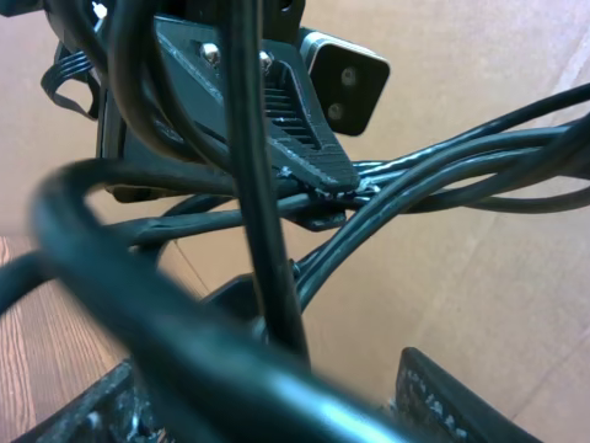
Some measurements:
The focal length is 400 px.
The range from the camera to the surface at (562, 390) is 41.0 centimeters.
The photo places the surface at (390, 51) at a depth of 58.3 centimeters.
The surface at (466, 415) lies at roughly 6.3 centimeters from the camera.
The camera is separated from the surface at (293, 91) by 14.7 centimeters.
The real-world distance between the surface at (450, 367) and the surface at (466, 415) is approximately 49.1 centimeters.
The surface at (43, 401) lies at roughly 56.8 centimeters from the camera.
